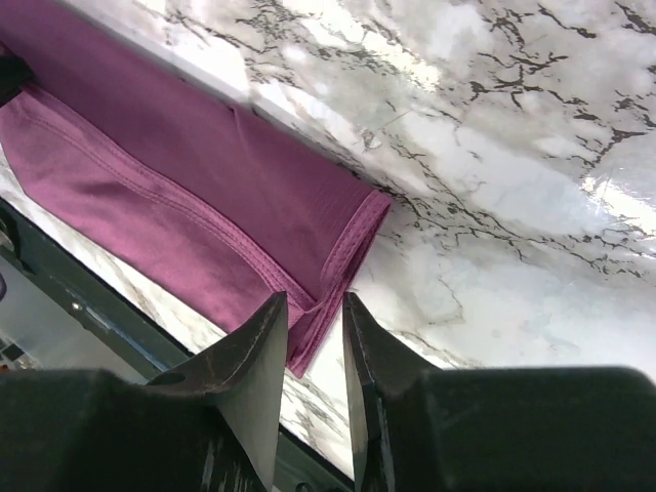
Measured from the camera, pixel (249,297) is 24.3 centimeters away.
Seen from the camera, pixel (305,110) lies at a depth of 15.9 centimeters.
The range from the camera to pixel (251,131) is 16.8 centimeters.
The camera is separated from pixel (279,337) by 12.3 centimeters.
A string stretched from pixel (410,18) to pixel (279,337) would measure 10.5 centimeters.
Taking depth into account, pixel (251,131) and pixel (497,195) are 10.0 centimeters apart.
